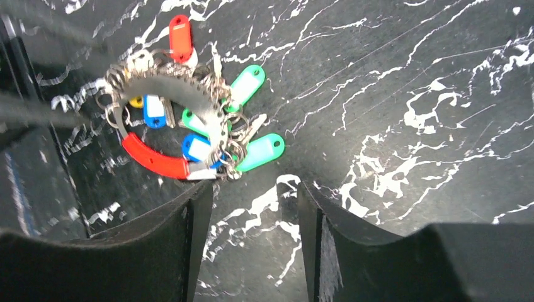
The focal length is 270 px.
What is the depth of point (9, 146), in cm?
31.8
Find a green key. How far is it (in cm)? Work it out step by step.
Pixel: (266, 148)
Opposite edges: (253, 141), (263, 163)
Size in pixels = sqrt((263 - 253)^2 + (163 - 141)^2) = 24 px
Actual size ≈ 2.1 cm
Depth = focal length * actual size / size in pixels = 270 * 2.1 / 24 = 23.6 cm
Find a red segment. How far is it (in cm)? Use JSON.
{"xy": [171, 167], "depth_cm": 24.7}
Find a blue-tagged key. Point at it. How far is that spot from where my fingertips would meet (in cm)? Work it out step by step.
Where the fingertips would meet: at (253, 186), depth ≈ 14.9 cm
Blue-tagged key: at (152, 105), depth ≈ 26.0 cm
Ahead = object depth - fingertip depth = 26.0 - 14.9 = 11.1 cm
Right of the fingertips ≈ -10.2 cm
Down from the fingertips ≈ -6.4 cm
Straight-line distance = sqrt(ahead^2 + right^2 + down^2) = sqrt(11.1^2 + (-10.2)^2 + (-6.4)^2) = 16.4 cm
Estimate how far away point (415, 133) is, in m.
0.205
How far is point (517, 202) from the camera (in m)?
0.185
